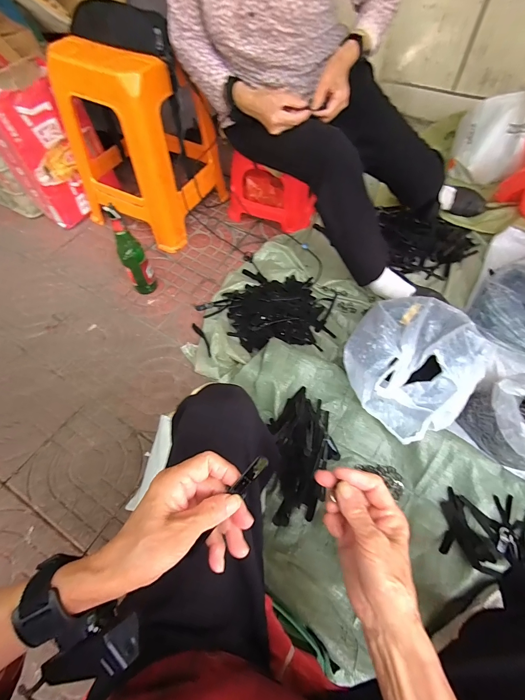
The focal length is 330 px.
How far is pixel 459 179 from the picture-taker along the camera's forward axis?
1.218 m

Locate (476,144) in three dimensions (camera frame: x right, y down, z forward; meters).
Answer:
(0.730, -0.700, 1.127)

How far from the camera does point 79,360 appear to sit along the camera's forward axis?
88.2 centimetres

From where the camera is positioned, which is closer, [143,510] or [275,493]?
[143,510]

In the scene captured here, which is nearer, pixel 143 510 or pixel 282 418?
pixel 143 510

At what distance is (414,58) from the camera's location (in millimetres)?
1256

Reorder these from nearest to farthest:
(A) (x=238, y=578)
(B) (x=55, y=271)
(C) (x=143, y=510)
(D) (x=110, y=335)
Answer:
(C) (x=143, y=510)
(A) (x=238, y=578)
(D) (x=110, y=335)
(B) (x=55, y=271)

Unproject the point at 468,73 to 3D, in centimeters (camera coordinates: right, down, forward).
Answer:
(76.2, -102.4, 122.3)

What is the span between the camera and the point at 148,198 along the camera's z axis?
95.5 centimetres

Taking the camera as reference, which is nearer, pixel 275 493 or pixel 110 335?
pixel 275 493

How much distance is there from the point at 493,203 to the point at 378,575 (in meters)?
1.253

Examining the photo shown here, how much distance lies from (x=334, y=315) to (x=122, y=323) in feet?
1.985

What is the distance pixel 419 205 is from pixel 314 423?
0.650 m

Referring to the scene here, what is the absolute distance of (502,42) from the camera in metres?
1.127

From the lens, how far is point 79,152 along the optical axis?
0.954 meters

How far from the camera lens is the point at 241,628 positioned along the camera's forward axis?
37.8 cm

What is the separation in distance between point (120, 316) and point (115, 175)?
22.67 inches

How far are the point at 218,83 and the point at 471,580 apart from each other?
114.0 cm

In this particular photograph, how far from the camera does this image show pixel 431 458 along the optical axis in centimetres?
72.0

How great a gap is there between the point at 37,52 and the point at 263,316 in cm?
102.0

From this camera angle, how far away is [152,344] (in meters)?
0.914

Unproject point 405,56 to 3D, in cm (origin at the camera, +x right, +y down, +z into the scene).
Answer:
(54.4, -112.1, 126.1)

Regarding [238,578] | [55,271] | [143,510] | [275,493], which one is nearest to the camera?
[143,510]
